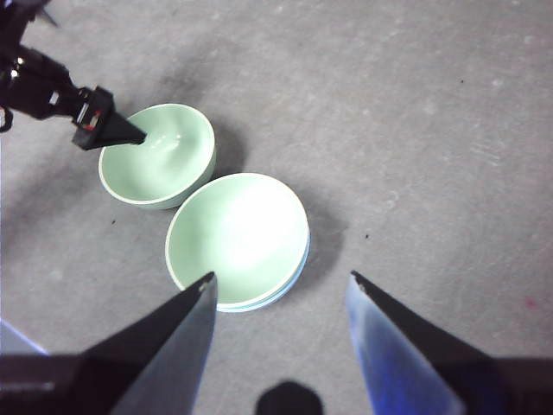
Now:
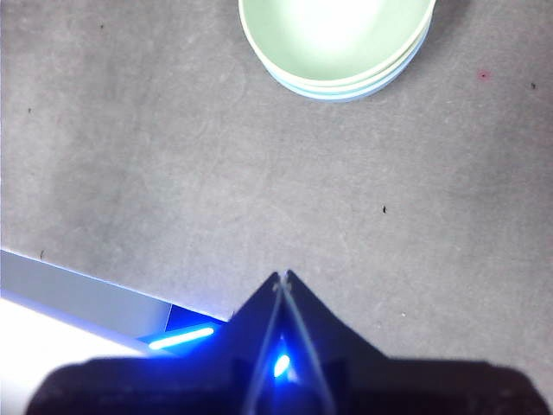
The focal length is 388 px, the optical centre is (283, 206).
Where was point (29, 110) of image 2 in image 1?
[114, 221]
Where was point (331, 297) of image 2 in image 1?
out of view
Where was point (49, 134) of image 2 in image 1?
[125, 247]
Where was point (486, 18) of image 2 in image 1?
[534, 255]
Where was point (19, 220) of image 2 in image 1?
[64, 320]
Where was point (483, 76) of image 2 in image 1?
[531, 304]
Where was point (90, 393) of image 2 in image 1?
on the gripper
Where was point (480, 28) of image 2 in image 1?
[530, 262]
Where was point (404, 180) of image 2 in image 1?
hidden
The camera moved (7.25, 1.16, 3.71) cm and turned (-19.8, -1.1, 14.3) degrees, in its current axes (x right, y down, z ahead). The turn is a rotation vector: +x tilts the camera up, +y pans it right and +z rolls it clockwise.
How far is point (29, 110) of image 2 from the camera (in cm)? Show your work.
Same point in image 1: (114, 221)
Lens distortion: small
Without the rotation = (114, 221) rotated by (19.8, 1.1, -14.3) degrees = (110, 128)
Parallax in x = 110 − 29 = 81 px
Pixels from centre = 110 − 283 = -173 px
Depth = (focal length × move right − pixels from centre × move ahead) / parallax = (388 × 7.25 − (-173) × 3.71) / 81 = (2813 − (-641.83)) / 81 = 3454.83 / 81 = 42.7 cm
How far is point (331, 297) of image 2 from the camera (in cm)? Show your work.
Same point in image 1: out of view, so can't triangulate
Depth by eye ≈ 33.4 cm
